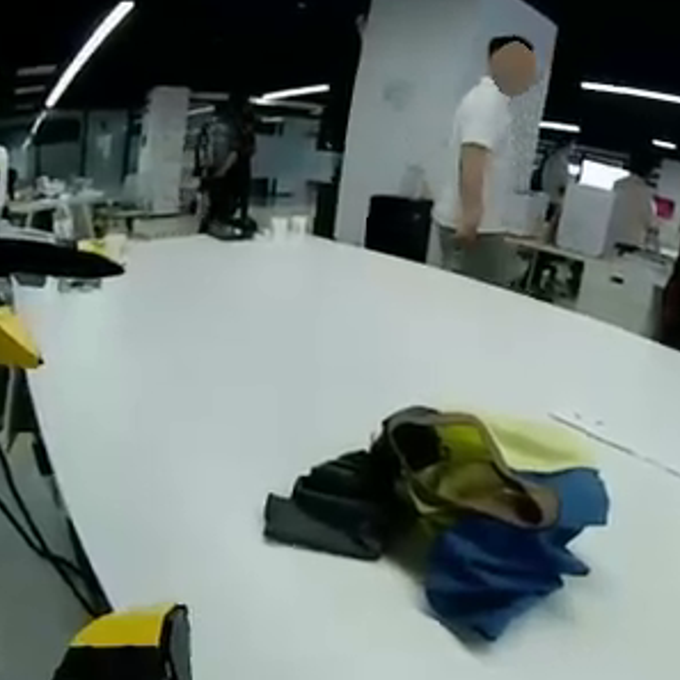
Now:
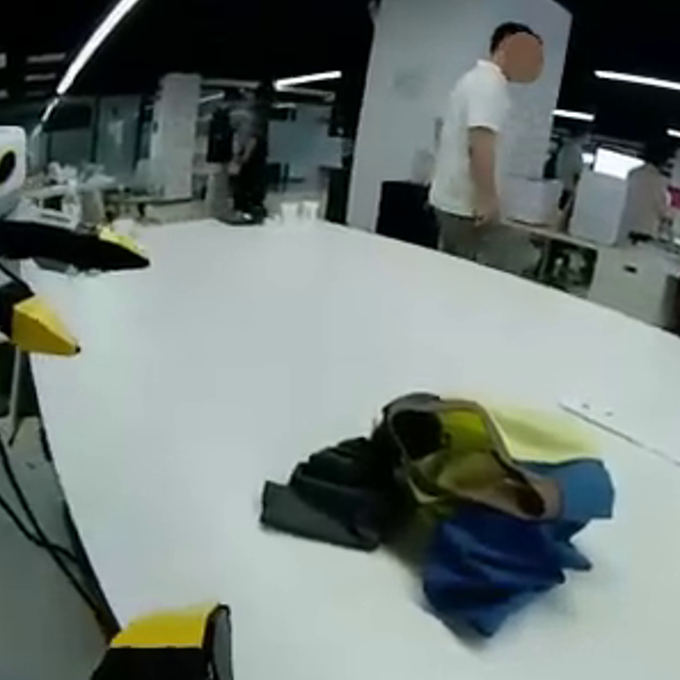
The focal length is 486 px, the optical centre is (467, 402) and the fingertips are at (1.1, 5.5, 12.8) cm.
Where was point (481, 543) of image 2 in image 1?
[483, 551]
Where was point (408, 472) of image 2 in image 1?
[409, 484]
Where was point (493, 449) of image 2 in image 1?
[491, 460]
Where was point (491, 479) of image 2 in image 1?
[489, 489]
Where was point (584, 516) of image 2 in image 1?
[580, 523]
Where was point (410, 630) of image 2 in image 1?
[414, 636]
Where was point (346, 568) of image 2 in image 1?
[349, 577]
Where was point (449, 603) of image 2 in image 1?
[453, 609]
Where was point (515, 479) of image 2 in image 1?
[514, 488]
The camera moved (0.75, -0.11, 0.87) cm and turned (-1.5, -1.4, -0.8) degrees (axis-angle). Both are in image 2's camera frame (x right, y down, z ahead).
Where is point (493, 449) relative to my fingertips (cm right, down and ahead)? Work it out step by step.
Match in image 1: (491, 460)
Lens distortion: small
Without the rotation = (491, 460) rotated by (1.5, 1.4, 0.8) degrees = (502, 448)
Shift in x = 502 − 493 = 9 px, too small to triangulate
Depth ≈ 37.2 cm
Right of the camera = (x − centre x) × depth ÷ focal length = (493 − 467) × 37.2 ÷ 486 = 2.0 cm
Down from the camera = (y − centre y) × depth ÷ focal length = (449 − 402) × 37.2 ÷ 486 = 3.6 cm
Offset = (right, down, depth) − fingertips = (2.0, 3.6, 37.2) − (1.1, 5.5, 12.8) = (0.9, -1.9, 24.4) cm
Between the fingers? no
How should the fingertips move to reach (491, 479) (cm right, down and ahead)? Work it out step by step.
Match in image 1: (489, 489)
Lens distortion: small
Without the rotation = (489, 489) rotated by (1.5, 1.4, 0.8) degrees = (500, 476)
Shift in x = 500 − 491 = 9 px, too small to triangulate
Depth ≈ 36.1 cm
Right of the camera = (x − centre x) × depth ÷ focal length = (491 − 467) × 36.1 ÷ 486 = 1.8 cm
Down from the camera = (y − centre y) × depth ÷ focal length = (479 − 402) × 36.1 ÷ 486 = 5.7 cm
Offset = (right, down, depth) − fingertips = (1.8, 5.7, 36.1) − (1.1, 5.5, 12.8) = (0.7, 0.2, 23.3) cm
Between the fingers? no
